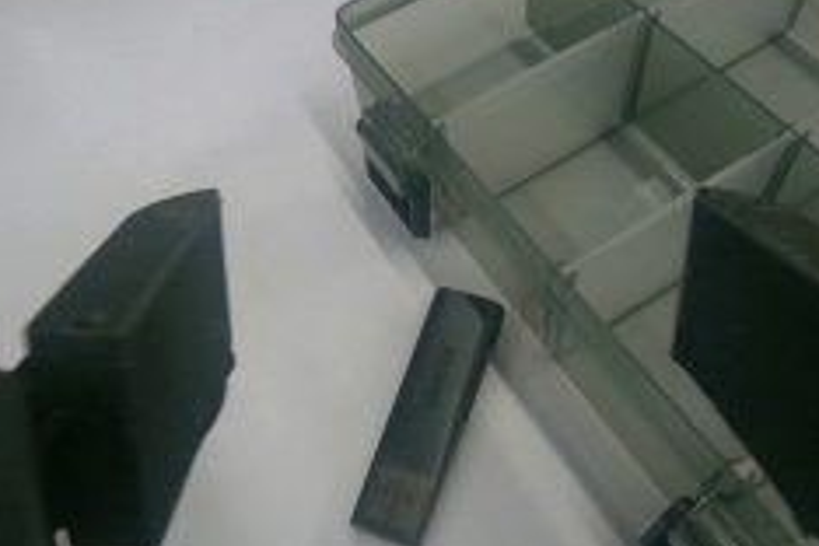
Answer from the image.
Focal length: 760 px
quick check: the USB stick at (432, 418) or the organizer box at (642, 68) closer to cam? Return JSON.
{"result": "USB stick"}
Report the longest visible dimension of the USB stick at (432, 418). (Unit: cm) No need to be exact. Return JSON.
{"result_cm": 6}
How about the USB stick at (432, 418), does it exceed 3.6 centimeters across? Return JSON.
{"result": false}
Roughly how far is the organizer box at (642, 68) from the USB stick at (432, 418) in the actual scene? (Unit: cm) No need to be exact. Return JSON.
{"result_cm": 11}
